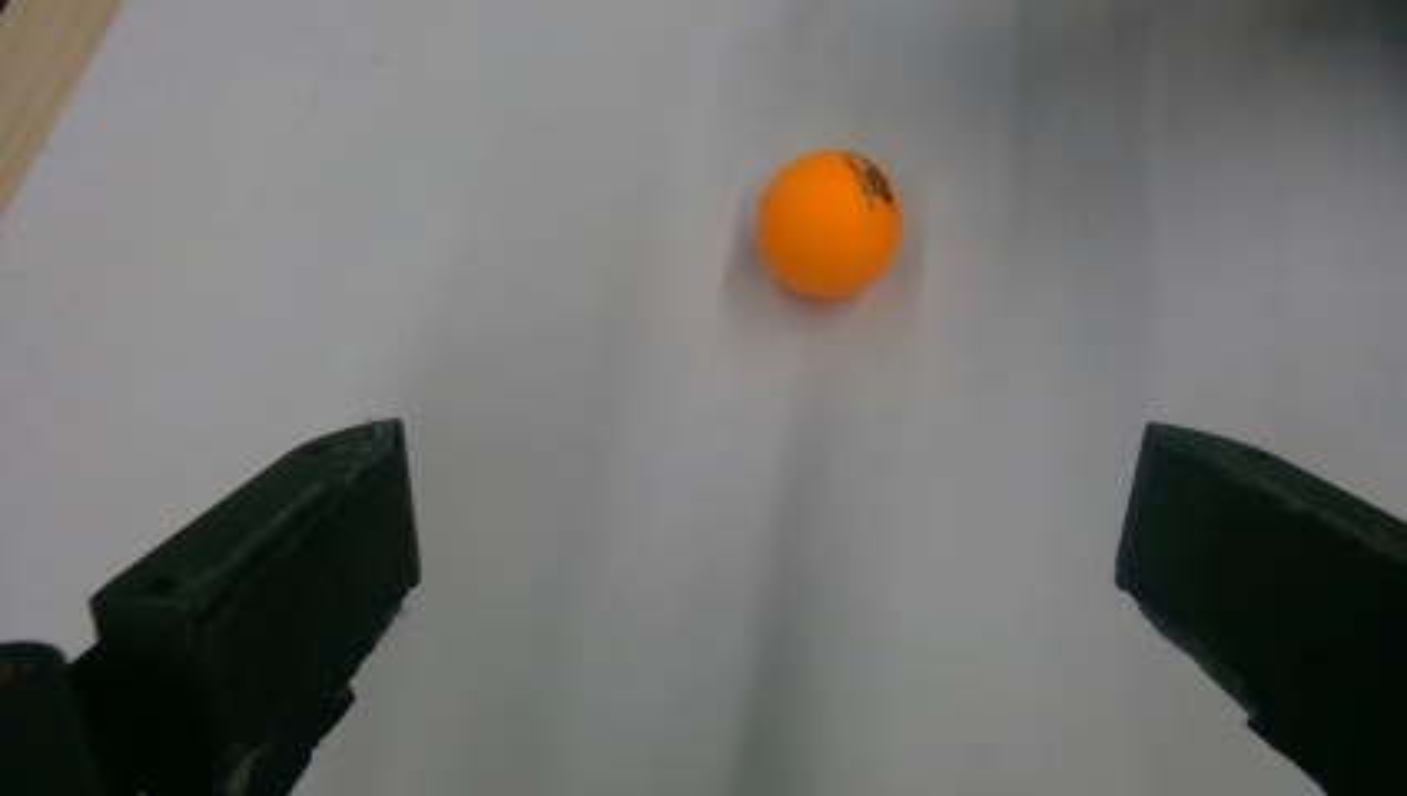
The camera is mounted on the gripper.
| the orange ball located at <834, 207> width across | 1.5 inches |
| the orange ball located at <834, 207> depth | 7.3 inches |
